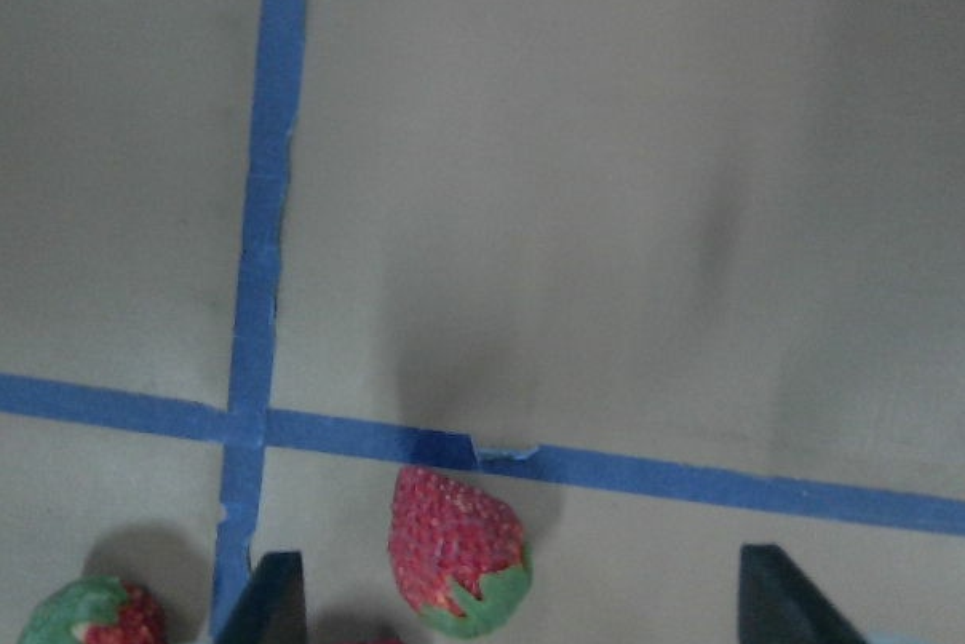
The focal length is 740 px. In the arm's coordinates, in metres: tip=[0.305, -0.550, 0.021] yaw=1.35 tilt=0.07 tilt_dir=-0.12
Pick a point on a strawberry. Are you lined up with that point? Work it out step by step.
Strawberry: pixel (456, 547)
Spot straight below the gripper: (517, 568)
Offset right in the image ~ -0.014 m
Offset up in the image ~ 0.007 m
Image right, in the arm's axes = (cos(yaw), sin(yaw)) = (cos(1.35), sin(1.35)) = (0.219, 0.976)
Image up, in the arm's axes = (-sin(yaw), cos(yaw)) = (-0.976, 0.219)
Move = offset right * image right + offset up * image up = -0.014 * (0.219, 0.976) + 0.007 * (-0.976, 0.219) = (-0.010, -0.012) m
New position = tip + move = (0.305, -0.550) + (-0.010, -0.012) = (0.295, -0.562) m
Length of the move = sqrt((-0.010)**2 + (-0.012)**2) = 0.016 m
Lined up (within 0.02 m)? 0.016 < 0.02, so yes
